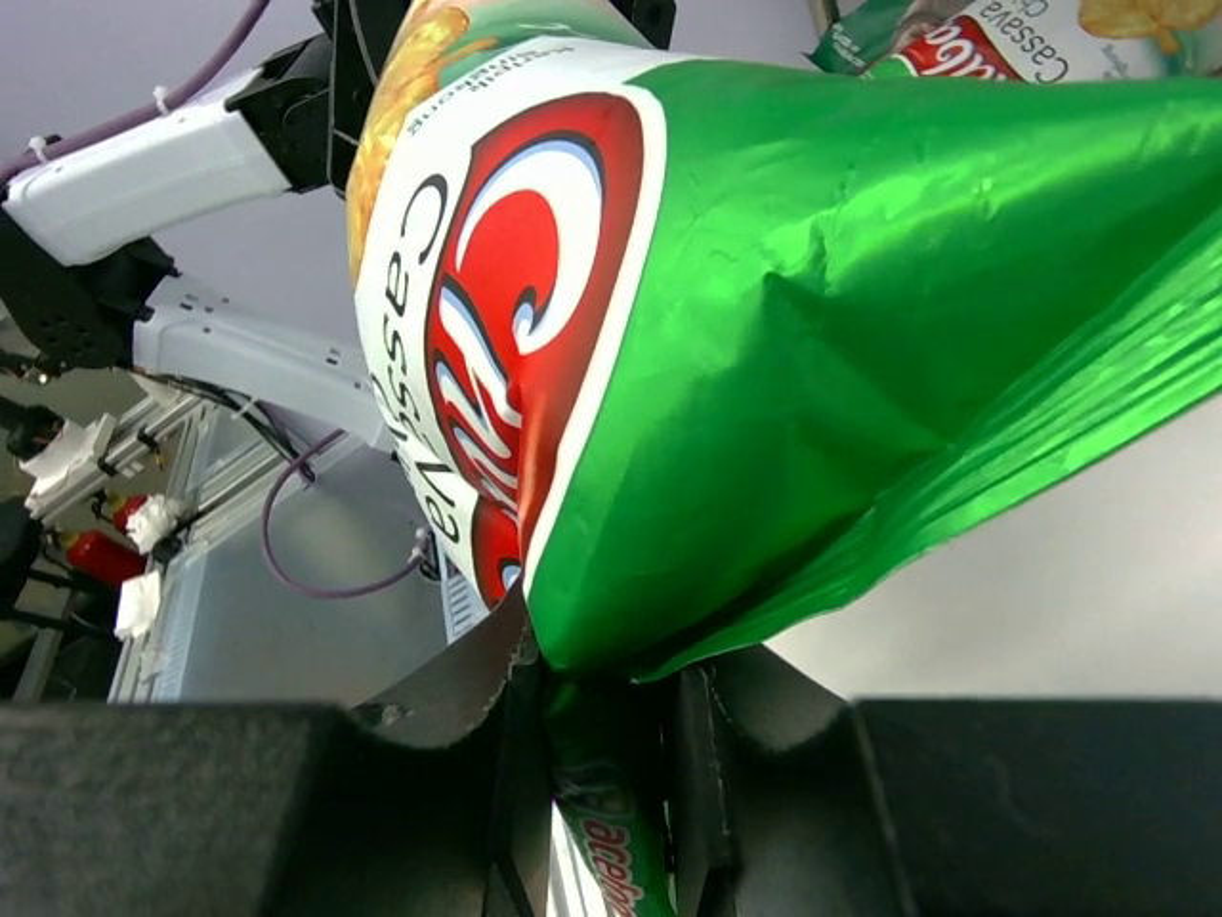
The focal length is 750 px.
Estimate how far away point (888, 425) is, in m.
0.07
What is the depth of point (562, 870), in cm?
45.4
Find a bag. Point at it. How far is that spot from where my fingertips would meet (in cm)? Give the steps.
Where the fingertips would meet: at (609, 564), depth ≈ 14.9 cm
Bag: at (722, 333), depth ≈ 7.0 cm
Forward = object depth − fingertip depth = 7.0 − 14.9 = -7.9 cm
Right of the fingertips ≈ 1.2 cm
Down from the fingertips ≈ -3.2 cm
Distance = √(forward² + right² + down²) = √((-7.9)² + 1.2² + (-3.2)²) = 8.6 cm
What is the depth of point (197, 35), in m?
0.65
